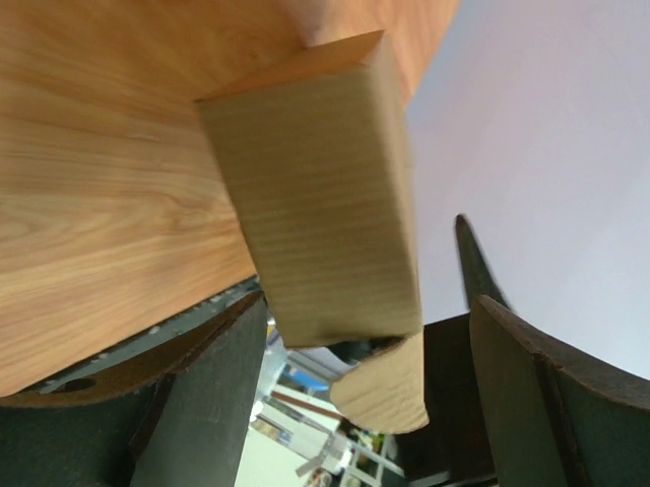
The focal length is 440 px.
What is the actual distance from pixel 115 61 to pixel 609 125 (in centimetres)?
81.6

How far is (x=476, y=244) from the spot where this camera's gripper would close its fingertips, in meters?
0.105

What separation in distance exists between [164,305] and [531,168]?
698 millimetres

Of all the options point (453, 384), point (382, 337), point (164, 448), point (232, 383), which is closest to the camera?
point (164, 448)

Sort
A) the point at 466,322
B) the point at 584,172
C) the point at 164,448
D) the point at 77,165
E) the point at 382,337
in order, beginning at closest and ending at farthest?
the point at 164,448 → the point at 382,337 → the point at 77,165 → the point at 466,322 → the point at 584,172

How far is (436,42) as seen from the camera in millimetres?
698

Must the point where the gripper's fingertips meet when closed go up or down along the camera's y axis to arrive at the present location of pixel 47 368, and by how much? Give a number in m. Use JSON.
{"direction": "down", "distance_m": 0.037}

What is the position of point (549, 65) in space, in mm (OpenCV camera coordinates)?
(395, -314, 732)

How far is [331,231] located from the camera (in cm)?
12.2

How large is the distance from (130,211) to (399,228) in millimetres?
134

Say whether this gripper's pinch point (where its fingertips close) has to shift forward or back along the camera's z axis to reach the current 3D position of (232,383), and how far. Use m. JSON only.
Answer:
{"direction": "back", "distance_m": 0.036}

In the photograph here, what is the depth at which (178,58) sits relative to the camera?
7.05 inches

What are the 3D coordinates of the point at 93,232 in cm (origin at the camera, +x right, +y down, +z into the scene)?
(-9.3, -0.4, 18.8)

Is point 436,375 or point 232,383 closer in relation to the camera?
point 232,383

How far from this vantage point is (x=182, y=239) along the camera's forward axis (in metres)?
0.260

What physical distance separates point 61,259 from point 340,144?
12.9cm

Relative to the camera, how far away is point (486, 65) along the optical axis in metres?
0.758

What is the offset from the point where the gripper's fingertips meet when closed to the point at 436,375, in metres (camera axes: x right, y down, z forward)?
(0.047, 0.055, 0.089)

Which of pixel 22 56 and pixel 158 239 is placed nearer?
pixel 22 56

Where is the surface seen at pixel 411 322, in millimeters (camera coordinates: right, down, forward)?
(27, 25, 136)

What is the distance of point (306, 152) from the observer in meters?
0.112

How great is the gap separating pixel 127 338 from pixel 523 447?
0.229 m

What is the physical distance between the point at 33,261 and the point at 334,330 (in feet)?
0.365

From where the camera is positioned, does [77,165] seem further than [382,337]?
Yes

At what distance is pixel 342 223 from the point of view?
121 millimetres

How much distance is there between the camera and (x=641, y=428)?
0.167 ft

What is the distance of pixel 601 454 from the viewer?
0.060 meters
